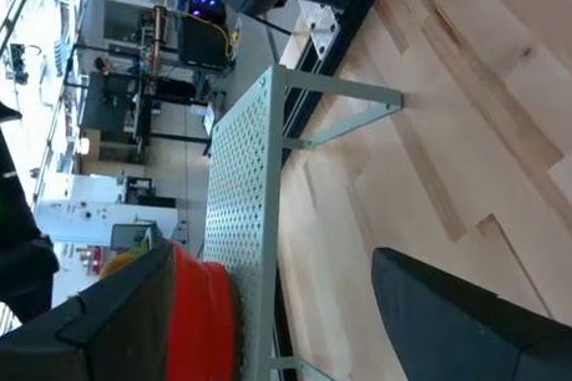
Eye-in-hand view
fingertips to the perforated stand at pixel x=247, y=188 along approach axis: 9.8 inches.
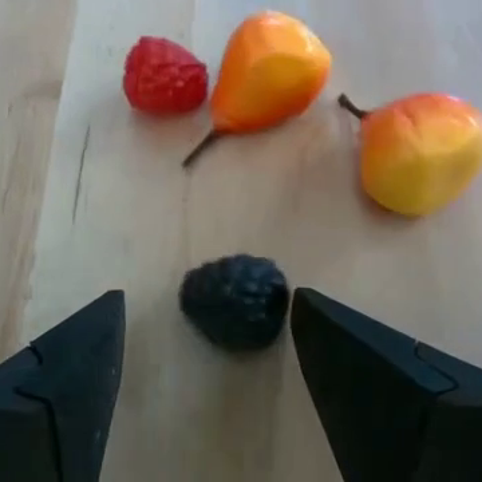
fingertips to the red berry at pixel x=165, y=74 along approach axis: 1.7 inches.
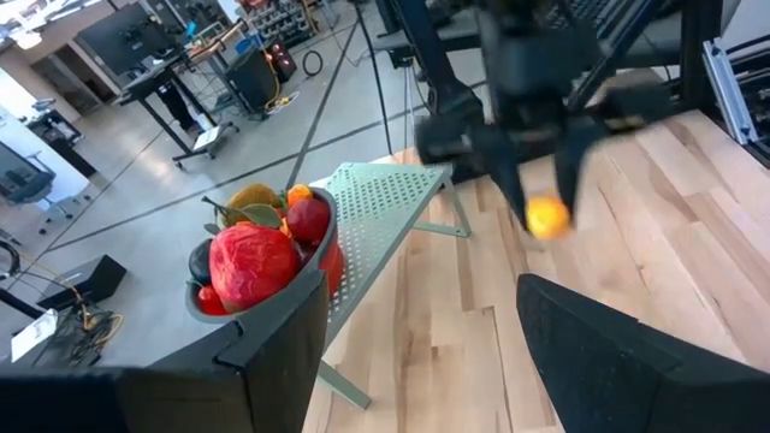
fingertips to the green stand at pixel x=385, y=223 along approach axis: 15.1 inches.
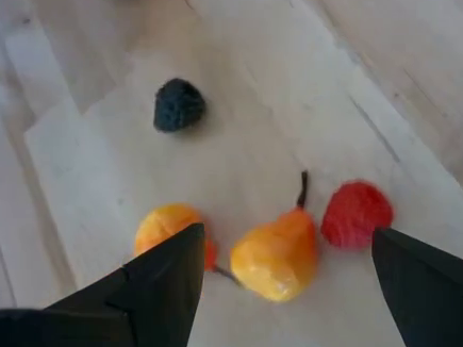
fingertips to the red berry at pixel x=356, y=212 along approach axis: 0.5 inches.
